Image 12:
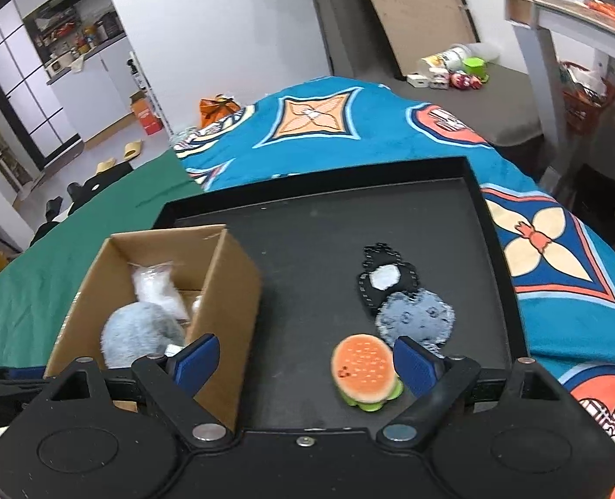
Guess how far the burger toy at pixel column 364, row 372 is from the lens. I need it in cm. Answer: 22.2
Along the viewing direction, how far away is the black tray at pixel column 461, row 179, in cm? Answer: 34.7
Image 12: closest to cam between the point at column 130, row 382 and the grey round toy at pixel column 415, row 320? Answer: point at column 130, row 382
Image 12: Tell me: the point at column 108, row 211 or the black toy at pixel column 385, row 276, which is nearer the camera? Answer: black toy at pixel column 385, row 276
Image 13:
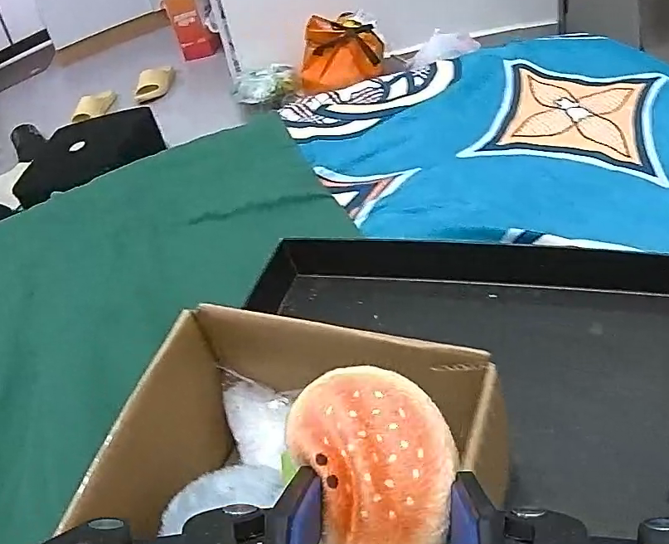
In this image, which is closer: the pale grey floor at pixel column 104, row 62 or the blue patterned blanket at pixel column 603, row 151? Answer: blue patterned blanket
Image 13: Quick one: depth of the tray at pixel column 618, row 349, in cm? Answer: 33.0
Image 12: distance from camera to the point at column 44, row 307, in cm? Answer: 42.1
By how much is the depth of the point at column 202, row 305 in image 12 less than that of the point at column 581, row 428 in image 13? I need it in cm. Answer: 9.2
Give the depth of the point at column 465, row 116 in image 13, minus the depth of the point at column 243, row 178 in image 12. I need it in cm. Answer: 8.0
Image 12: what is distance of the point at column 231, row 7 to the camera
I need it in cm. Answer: 116.6
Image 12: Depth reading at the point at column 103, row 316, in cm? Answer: 27.3
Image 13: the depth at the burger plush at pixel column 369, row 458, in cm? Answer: 12.6
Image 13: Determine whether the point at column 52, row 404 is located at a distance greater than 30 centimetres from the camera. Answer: Yes.
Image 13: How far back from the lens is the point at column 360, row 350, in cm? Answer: 26.3
